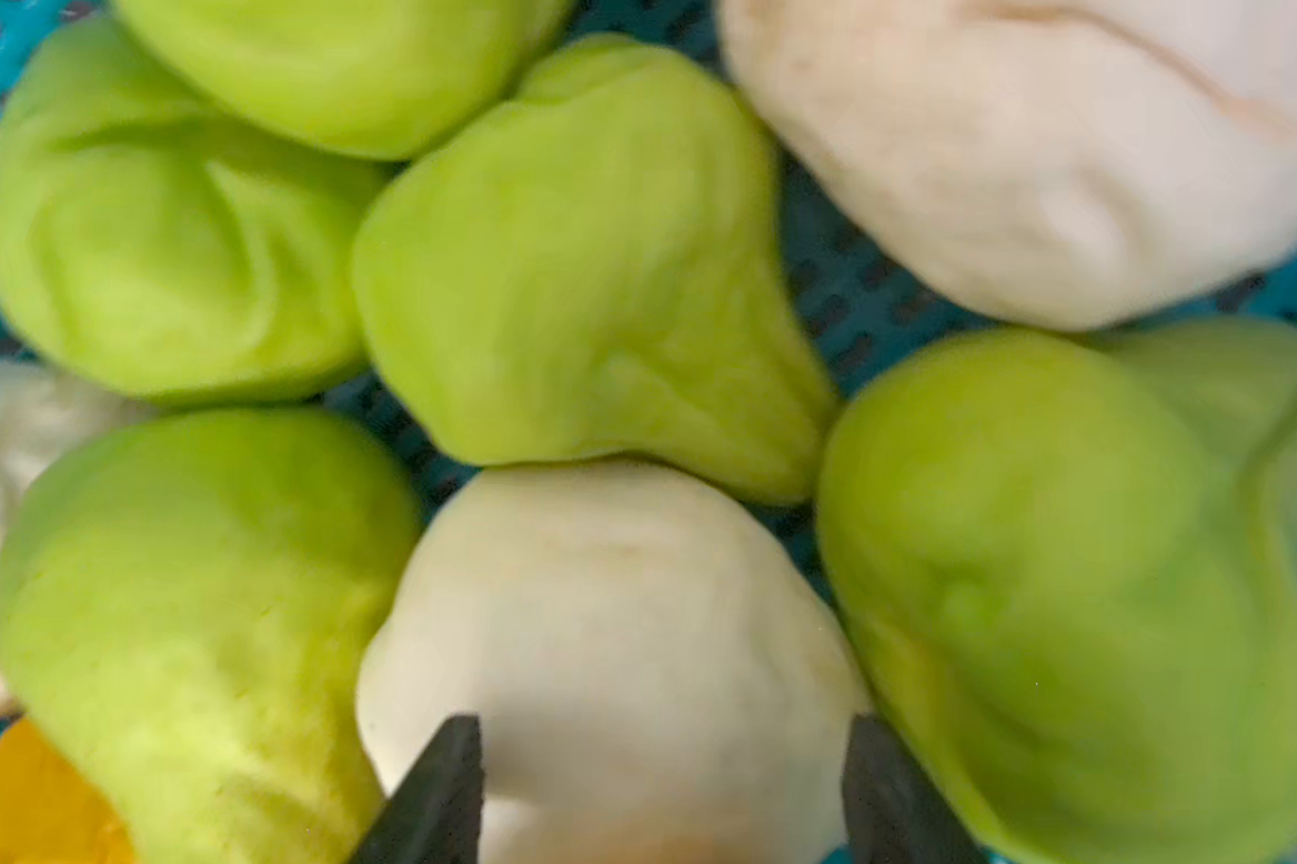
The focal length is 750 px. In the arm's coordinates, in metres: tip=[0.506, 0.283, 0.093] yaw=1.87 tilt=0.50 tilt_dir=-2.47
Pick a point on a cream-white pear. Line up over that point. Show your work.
Cream-white pear: pixel (603, 651)
Spot straight below the gripper: (665, 756)
Gap right in the image ~ -0.007 m
Gap up in the image ~ 0.014 m
Image right, in the arm's axes = (cos(yaw), sin(yaw)) = (cos(1.87), sin(1.87)) = (-0.295, 0.956)
Image up, in the arm's axes = (-sin(yaw), cos(yaw)) = (-0.956, -0.295)
Move = gap right * image right + gap up * image up = -0.007 * (-0.295, 0.956) + 0.014 * (-0.956, -0.295) = (-0.011, -0.011) m
Target = tip + move = (0.506, 0.283) + (-0.011, -0.011) = (0.495, 0.272) m
Length of the move = sqrt((-0.011)**2 + (-0.011)**2) = 0.016 m
Lined up before moving (within 0.02 m)? 0.016 < 0.02, so yes
